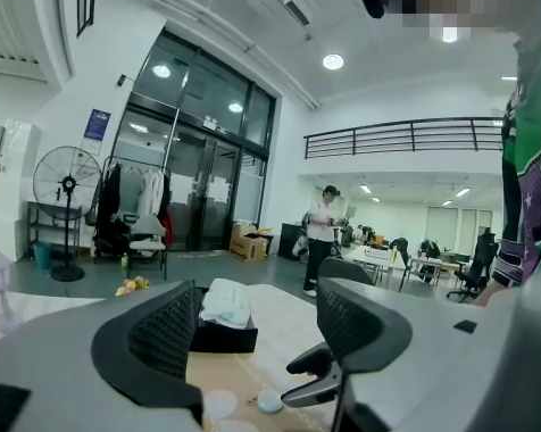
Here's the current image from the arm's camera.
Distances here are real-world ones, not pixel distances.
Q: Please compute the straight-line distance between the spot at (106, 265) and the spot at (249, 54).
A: 5.31 m
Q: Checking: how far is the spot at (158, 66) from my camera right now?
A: 2.28 m
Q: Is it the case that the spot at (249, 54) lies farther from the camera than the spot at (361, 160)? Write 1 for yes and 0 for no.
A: 0
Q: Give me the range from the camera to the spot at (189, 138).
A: 3.09 m
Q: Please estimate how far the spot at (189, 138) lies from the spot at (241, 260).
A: 2.83 m
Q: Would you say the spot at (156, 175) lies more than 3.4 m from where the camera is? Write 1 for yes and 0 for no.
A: 0
